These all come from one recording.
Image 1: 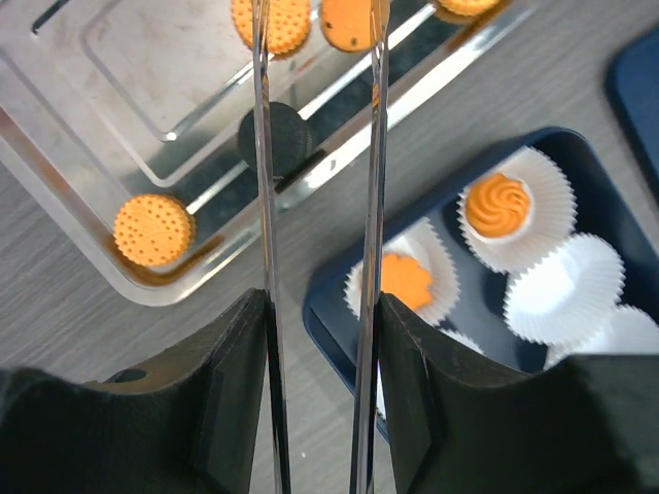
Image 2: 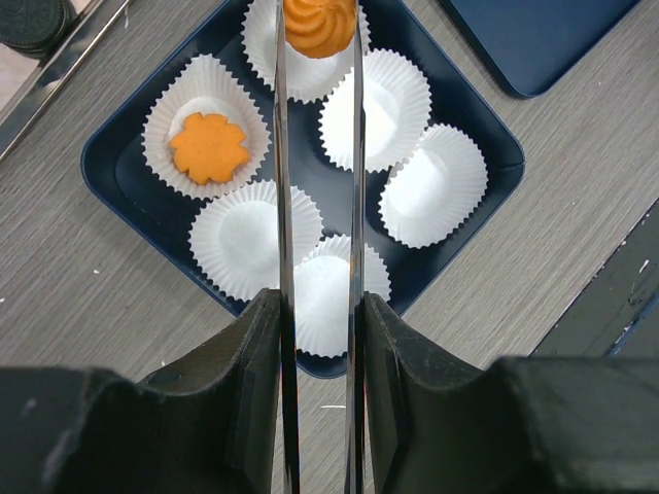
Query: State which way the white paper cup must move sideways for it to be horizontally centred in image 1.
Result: left
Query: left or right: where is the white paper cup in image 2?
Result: left
